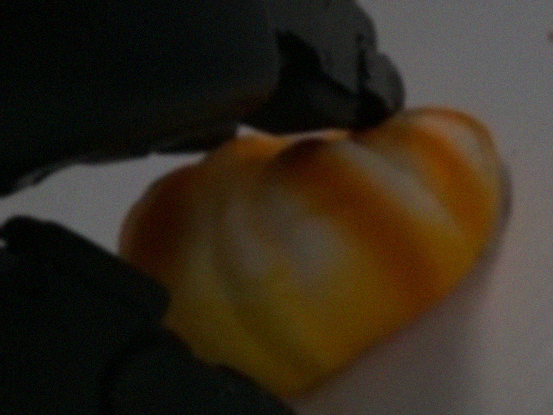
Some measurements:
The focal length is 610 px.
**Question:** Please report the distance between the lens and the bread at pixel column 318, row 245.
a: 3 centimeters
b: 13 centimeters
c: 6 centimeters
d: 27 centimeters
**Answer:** b

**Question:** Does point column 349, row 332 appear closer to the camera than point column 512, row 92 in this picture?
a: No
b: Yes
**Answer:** b

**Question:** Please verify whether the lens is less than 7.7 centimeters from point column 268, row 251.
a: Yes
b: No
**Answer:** b

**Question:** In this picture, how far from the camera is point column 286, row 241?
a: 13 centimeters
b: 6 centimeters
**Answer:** a

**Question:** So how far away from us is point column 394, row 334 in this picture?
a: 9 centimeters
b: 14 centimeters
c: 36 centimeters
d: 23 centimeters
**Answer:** b

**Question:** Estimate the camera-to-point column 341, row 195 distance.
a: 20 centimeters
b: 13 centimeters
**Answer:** b

